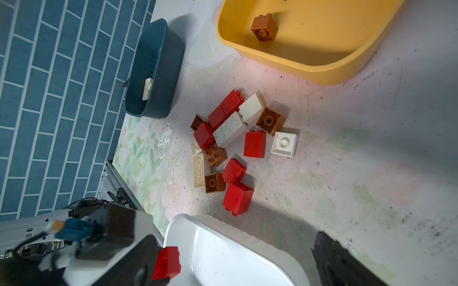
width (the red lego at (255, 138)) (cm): 3
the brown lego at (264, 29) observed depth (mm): 269
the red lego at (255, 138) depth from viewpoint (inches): 11
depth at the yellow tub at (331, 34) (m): 0.23
